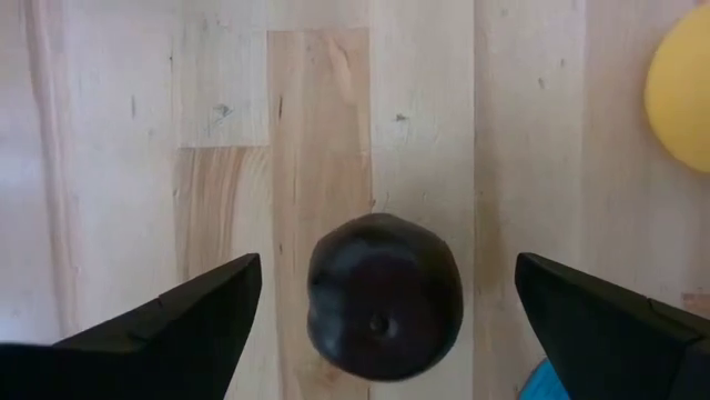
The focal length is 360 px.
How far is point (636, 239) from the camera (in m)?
0.15
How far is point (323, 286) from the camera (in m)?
0.11
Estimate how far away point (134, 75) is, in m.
0.15
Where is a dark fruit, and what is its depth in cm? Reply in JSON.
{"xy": [385, 311], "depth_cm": 10.8}
